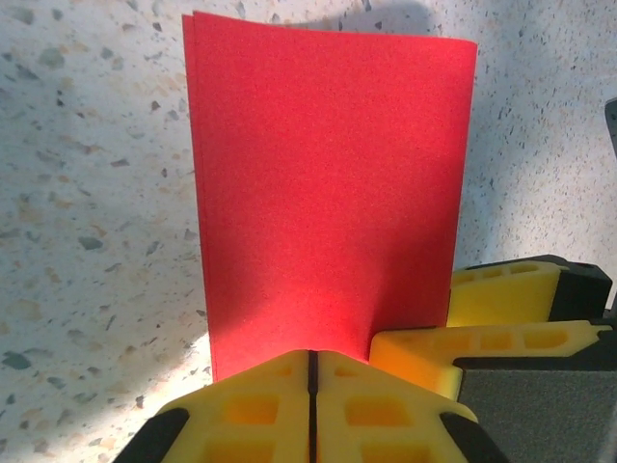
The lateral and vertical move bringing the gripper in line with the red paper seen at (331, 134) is 0.4 cm right and 4.9 cm up.
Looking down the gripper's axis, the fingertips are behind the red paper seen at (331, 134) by 3.7 cm.
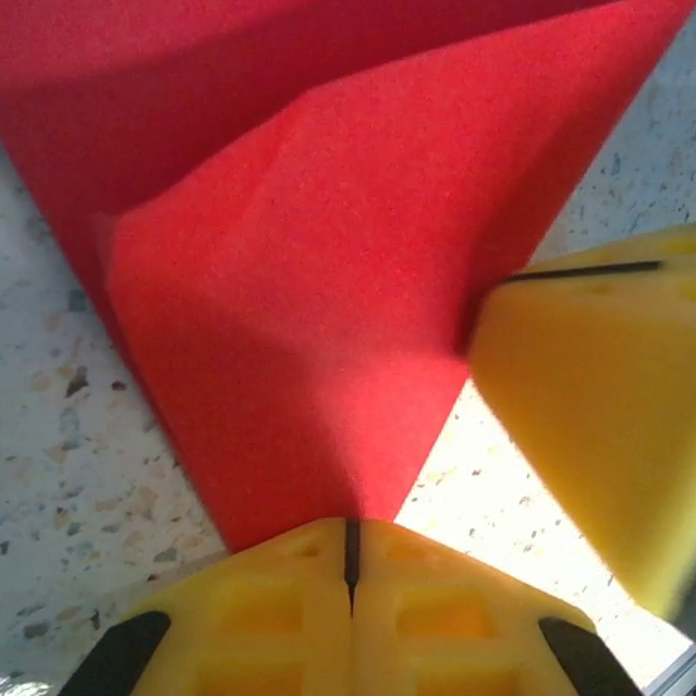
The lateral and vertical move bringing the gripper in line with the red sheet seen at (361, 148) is 0.1 cm right and 6.1 cm up.
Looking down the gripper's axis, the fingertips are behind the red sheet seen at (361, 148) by 0.6 cm.
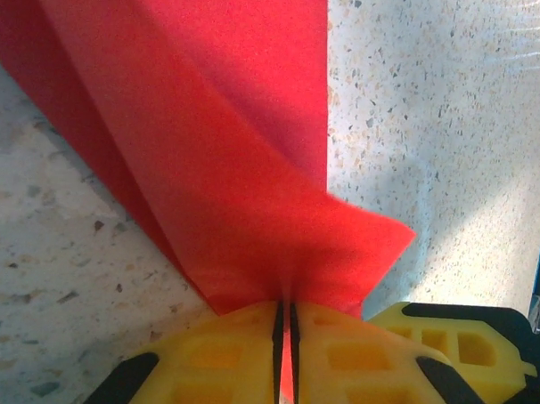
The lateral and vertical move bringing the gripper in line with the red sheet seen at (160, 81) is 2.5 cm left and 6.1 cm up.
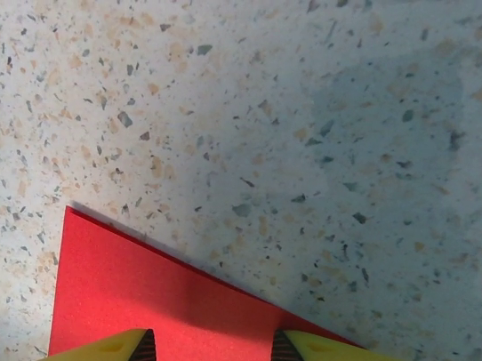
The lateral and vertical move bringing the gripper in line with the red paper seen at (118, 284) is 3.0 cm left and 0.4 cm up.
